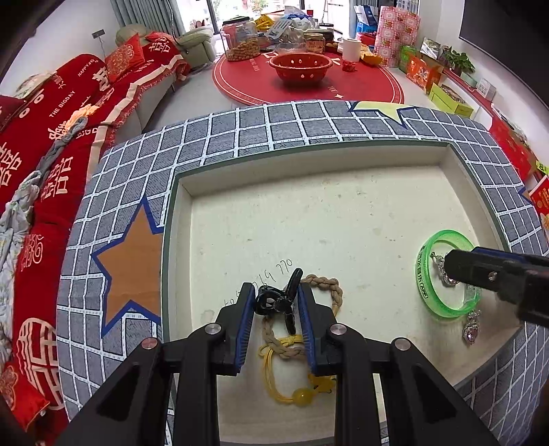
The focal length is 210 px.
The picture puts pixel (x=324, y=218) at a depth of 169 mm.
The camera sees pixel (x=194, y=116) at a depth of 1236 mm.
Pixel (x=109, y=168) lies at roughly 246 mm from the camera.
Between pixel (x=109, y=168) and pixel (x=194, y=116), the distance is 1267 mm.
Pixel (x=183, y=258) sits 157 mm from the camera.
